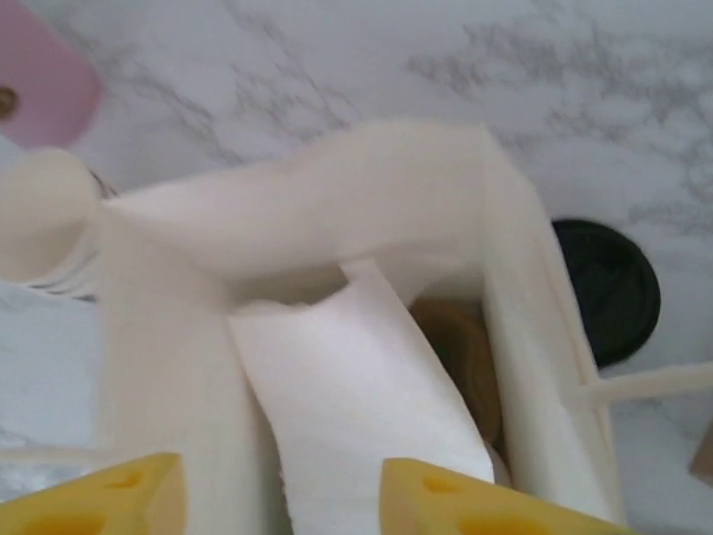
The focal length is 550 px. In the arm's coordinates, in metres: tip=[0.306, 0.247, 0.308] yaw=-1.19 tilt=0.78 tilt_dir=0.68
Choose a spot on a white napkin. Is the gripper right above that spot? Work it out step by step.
White napkin: pixel (389, 388)
Where the gripper would land: (412, 453)
Gap right in the picture ~ 0.007 m (measured in the arm's xy plane; from this camera angle, the point appears left of the landing spot)
Gap up in the picture ~ 0.026 m
Picture right, in the arm's axes = (cos(yaw), sin(yaw)) = (cos(-1.19), sin(-1.19)) = (0.372, -0.928)
Picture up, in the arm's axes = (-sin(yaw), cos(yaw)) = (0.928, 0.372)
Move = gap right * picture right + gap up * picture up = 0.007 * (0.372, -0.928) + 0.026 * (0.928, 0.372) = (0.027, 0.003) m
New position = tip + move = (0.306, 0.247) + (0.027, 0.003) = (0.333, 0.250) m
Length of the move = sqrt(0.027**2 + 0.003**2) = 0.027 m
Lined up (within 0.02 m)? 0.027 >= 0.02, so no
